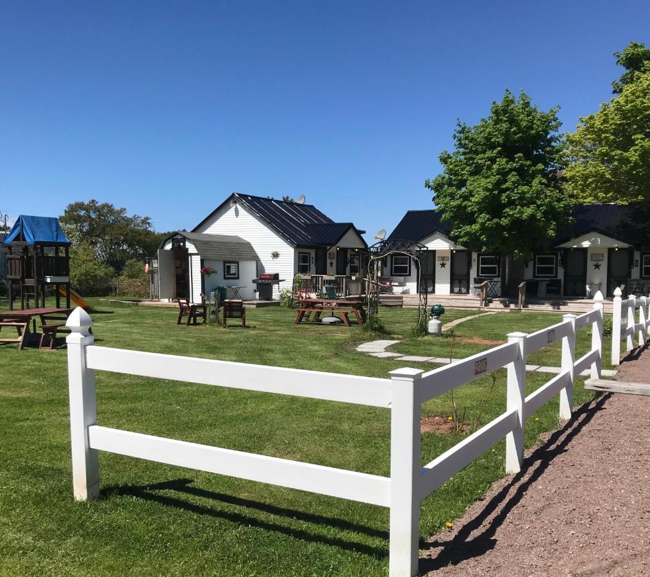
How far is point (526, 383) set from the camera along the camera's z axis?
8125 millimetres

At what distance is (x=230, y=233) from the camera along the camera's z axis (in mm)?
30719

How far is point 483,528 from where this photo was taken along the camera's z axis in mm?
3557

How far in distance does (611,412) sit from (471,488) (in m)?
3.10

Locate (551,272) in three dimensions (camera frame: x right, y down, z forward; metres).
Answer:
(11.60, -0.80, 28.67)

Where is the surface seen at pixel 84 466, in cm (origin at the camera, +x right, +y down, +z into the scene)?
(-165, 122, 385)

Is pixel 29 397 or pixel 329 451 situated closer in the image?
pixel 329 451

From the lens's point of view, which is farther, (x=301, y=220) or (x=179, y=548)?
(x=301, y=220)

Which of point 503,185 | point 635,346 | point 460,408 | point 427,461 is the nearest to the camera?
point 427,461

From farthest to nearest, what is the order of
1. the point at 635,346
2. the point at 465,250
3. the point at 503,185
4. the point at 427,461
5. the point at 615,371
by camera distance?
the point at 465,250 > the point at 503,185 > the point at 635,346 > the point at 615,371 > the point at 427,461

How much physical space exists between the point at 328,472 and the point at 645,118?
95.8 ft

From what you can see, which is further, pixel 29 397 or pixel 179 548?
pixel 29 397

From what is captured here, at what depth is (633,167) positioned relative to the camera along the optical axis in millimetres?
26188

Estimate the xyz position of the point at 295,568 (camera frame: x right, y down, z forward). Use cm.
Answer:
(-16, 154, 307)

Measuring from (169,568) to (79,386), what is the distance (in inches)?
54.8

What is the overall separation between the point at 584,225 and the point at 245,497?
28.4m

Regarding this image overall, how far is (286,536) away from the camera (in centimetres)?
349

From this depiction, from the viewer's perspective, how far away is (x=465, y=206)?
26.0 m

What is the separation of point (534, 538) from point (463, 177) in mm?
24835

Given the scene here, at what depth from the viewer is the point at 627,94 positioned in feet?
88.9

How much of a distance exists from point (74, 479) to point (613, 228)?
28883 mm

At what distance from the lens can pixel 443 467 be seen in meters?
3.19

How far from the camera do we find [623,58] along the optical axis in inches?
1179
